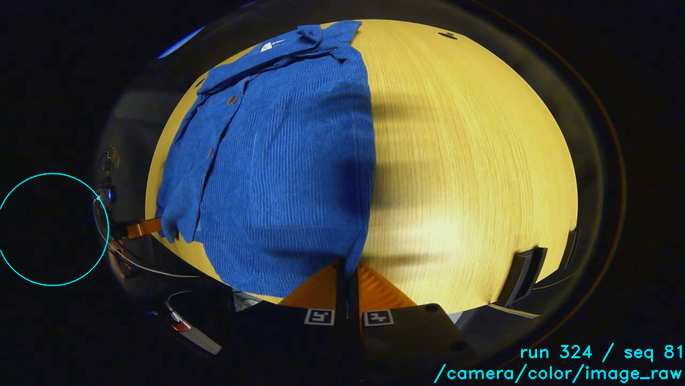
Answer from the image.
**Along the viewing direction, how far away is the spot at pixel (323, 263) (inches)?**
5.2

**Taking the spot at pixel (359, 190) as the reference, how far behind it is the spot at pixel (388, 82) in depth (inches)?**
1.0

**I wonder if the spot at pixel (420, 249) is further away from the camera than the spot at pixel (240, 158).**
no

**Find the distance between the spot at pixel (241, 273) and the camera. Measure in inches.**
5.6

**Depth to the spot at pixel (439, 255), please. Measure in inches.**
4.9

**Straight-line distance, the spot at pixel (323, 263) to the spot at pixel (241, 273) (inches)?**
3.9

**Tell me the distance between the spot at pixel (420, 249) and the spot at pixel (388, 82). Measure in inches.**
8.2

